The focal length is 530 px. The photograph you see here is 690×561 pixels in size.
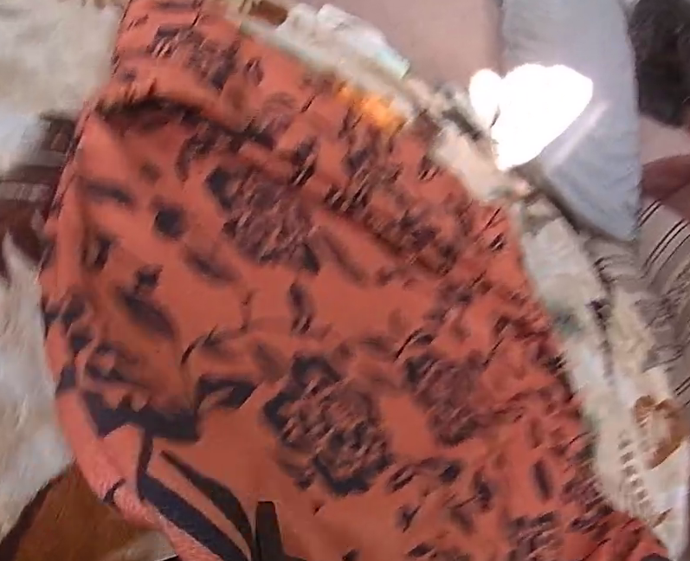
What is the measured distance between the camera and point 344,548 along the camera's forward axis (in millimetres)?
207

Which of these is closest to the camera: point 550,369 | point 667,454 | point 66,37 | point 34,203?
point 34,203

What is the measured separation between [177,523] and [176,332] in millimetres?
128

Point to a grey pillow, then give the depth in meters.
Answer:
(560, 44), 0.727 meters

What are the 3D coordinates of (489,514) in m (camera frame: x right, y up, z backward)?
(0.095, -0.137, -0.297)

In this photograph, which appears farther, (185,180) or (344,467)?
(185,180)

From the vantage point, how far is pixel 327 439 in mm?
235

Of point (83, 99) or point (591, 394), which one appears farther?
point (591, 394)

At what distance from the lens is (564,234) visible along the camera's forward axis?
0.811m

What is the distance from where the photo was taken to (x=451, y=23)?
2.475 feet

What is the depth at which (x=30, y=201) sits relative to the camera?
0.679ft

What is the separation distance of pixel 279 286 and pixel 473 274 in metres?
0.234

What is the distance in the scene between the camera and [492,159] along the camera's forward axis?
2.593 feet

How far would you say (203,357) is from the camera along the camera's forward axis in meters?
0.213

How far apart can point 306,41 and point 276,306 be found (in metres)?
0.456

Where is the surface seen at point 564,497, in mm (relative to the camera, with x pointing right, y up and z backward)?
(183, -159, -375)

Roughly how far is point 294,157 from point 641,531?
38.9 centimetres

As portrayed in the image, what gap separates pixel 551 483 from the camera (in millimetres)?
354
